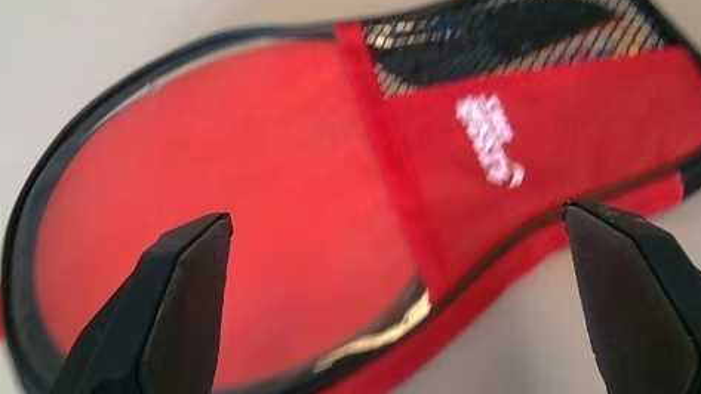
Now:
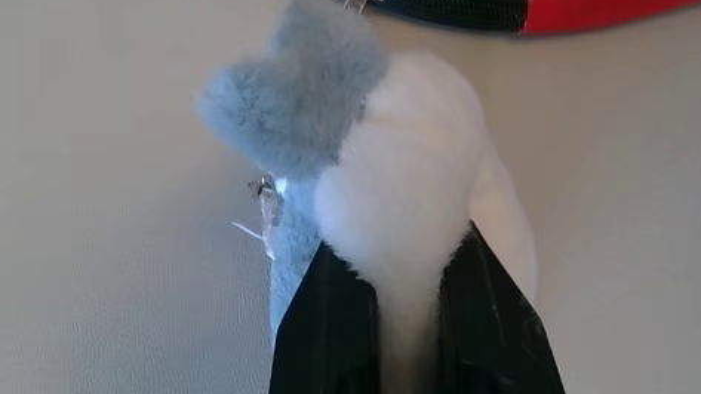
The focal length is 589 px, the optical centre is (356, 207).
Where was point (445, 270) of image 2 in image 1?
out of view
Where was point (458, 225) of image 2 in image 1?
out of view
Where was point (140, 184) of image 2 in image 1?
out of view
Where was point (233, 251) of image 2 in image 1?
out of view
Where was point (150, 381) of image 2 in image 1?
out of view
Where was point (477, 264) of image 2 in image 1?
on the gripper
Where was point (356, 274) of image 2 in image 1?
out of view
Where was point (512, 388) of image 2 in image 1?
on the gripper
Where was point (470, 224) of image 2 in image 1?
out of view
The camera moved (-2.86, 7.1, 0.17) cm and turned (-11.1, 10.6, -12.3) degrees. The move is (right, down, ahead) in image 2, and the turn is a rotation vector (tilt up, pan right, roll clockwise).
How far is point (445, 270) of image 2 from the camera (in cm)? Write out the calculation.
Match in image 1: out of view, so can't triangulate
Estimated depth: about 9.8 cm
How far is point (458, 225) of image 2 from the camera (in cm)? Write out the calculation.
Match in image 1: out of view, so can't triangulate
Estimated depth: about 10.3 cm
